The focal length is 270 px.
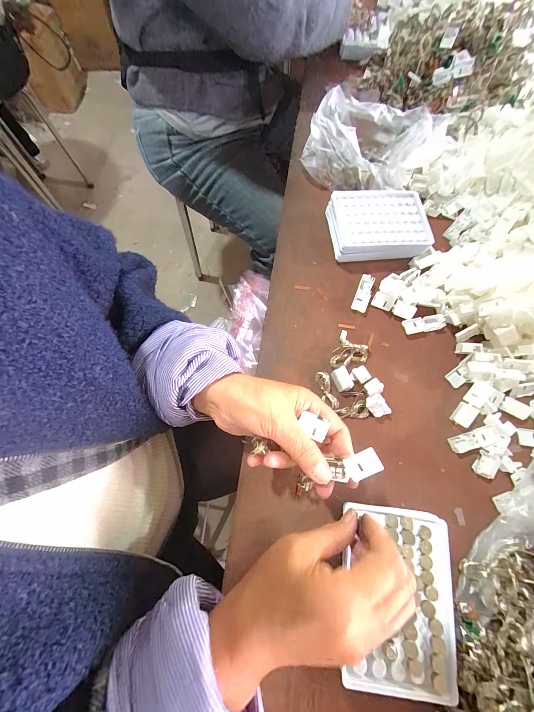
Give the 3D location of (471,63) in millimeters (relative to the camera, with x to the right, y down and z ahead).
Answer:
(352, -502, 462)

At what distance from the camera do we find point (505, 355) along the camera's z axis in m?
0.332

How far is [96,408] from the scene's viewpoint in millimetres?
218

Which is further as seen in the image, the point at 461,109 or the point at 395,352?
the point at 461,109

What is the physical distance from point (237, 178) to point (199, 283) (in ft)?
2.201

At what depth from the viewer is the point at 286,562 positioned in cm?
19.7

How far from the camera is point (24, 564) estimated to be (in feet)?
0.573

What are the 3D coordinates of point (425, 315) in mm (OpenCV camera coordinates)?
(214, -54, 364)

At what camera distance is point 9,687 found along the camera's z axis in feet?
0.455

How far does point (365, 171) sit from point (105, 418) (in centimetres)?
47.9

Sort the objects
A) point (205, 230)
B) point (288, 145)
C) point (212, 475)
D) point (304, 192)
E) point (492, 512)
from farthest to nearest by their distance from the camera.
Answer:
point (205, 230), point (288, 145), point (212, 475), point (304, 192), point (492, 512)

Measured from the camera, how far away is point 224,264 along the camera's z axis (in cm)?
137.7

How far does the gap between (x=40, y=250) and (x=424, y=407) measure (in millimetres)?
402

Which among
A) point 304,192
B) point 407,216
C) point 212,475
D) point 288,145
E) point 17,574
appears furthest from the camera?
point 288,145

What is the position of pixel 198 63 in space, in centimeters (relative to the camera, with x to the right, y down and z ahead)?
(-13.5, -58.0, 53.3)

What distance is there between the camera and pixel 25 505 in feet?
0.617

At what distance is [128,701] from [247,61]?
868mm

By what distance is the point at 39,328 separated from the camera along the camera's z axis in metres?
0.177

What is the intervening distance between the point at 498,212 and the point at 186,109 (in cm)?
63.5

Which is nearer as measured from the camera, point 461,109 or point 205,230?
point 461,109

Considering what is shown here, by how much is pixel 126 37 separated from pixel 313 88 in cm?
39.7

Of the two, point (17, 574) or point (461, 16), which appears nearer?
point (17, 574)

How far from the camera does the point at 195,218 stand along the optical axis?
1348mm
